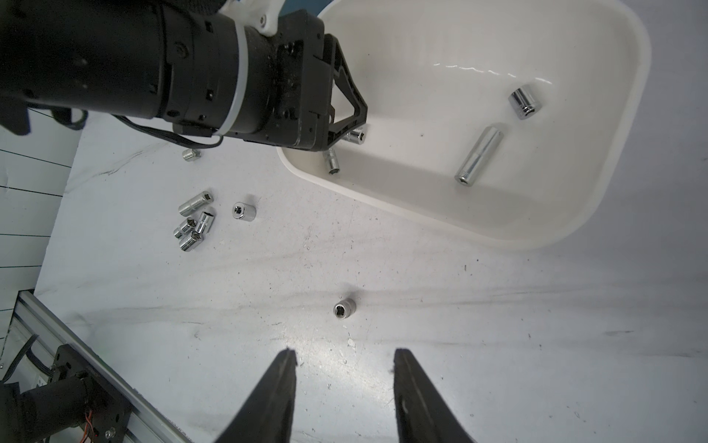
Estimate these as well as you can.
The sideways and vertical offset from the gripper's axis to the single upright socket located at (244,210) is 0.123 metres to the left and 0.034 metres down.
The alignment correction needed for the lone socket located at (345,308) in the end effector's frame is 0.001 metres to the left and 0.084 metres down.
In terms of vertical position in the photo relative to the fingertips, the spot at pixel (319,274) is further up.
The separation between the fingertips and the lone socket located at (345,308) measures 0.140 metres.
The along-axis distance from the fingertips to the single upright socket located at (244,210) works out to 0.208 metres.
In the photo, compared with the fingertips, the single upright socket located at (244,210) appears higher.
